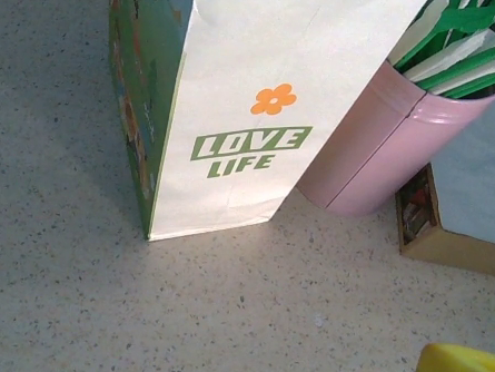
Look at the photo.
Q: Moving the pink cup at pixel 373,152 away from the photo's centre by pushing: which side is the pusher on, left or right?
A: Left
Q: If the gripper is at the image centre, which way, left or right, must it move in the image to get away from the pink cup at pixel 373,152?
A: Left
